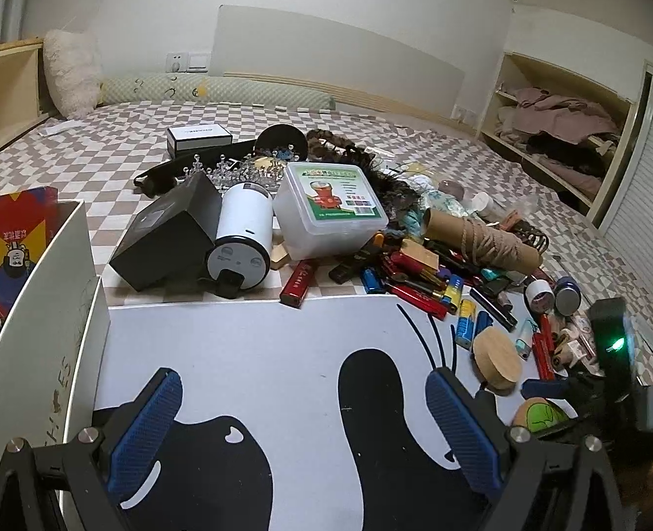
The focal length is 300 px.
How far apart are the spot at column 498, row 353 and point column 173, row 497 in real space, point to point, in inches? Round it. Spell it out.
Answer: Twelve inches.
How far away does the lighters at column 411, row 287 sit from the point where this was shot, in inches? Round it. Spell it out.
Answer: Thirteen inches.
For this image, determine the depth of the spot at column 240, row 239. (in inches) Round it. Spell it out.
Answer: Ten inches.
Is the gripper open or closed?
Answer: It is open
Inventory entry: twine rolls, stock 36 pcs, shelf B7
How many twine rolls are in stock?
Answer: 36 pcs
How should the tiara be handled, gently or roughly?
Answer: Gently
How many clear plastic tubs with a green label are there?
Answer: There is one clear plastic tub with a green label.
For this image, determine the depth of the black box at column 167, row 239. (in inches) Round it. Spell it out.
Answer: Nine inches.
